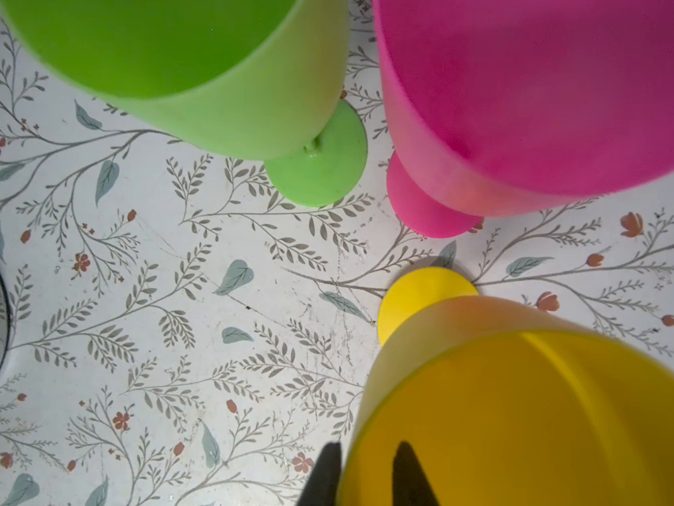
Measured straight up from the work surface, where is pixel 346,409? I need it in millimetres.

0

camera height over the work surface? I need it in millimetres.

238

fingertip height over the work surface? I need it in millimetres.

144

